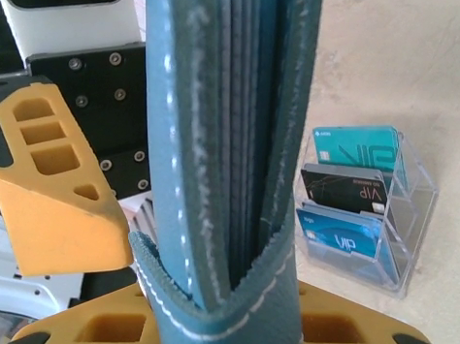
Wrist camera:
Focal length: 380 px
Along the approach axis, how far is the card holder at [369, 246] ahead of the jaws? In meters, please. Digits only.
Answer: 0.165
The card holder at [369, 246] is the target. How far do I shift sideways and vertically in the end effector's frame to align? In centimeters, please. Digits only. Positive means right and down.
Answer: 11.5, 12.8
